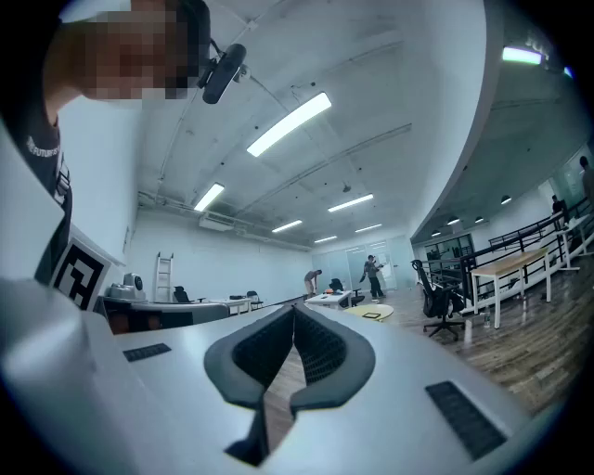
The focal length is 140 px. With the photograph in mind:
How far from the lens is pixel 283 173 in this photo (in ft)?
10.215

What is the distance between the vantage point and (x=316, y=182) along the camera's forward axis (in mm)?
3841

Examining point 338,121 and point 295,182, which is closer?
point 338,121

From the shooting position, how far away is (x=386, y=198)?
494.8 cm

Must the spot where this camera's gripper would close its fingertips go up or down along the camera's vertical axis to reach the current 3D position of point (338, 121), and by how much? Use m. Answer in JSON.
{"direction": "up", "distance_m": 1.972}

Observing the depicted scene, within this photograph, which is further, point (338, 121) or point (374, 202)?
point (374, 202)

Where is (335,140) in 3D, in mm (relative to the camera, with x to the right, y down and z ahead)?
(780, -1796, 2320)

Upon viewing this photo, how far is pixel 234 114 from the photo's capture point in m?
1.612

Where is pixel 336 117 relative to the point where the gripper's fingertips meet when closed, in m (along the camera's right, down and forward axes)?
(0.699, -1.992, 1.758)

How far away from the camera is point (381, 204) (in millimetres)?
5481

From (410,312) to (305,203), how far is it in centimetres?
448.2

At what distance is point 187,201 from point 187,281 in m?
2.245

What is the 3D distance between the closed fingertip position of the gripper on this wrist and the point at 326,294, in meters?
2.949

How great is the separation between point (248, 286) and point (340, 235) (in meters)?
5.198

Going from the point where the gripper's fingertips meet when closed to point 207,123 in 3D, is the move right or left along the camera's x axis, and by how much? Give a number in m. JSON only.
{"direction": "left", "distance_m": 1.335}

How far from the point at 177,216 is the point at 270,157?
3372mm

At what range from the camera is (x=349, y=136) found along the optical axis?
2.231 meters

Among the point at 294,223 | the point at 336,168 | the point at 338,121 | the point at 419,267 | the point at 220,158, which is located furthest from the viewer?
the point at 294,223

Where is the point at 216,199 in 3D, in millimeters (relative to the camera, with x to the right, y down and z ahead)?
(-2236, -1017, 3701)

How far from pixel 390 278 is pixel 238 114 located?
7.703 m

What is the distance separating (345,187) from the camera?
9.302 ft

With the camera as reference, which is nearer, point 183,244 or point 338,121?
point 338,121

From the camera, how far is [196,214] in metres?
3.848

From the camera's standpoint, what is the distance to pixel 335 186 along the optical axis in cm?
409.2

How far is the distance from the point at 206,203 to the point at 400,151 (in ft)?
15.500

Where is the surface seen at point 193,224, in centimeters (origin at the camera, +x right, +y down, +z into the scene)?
(-320.5, -35.4, 391.8)

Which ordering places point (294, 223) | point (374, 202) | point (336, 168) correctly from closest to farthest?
1. point (336, 168)
2. point (294, 223)
3. point (374, 202)
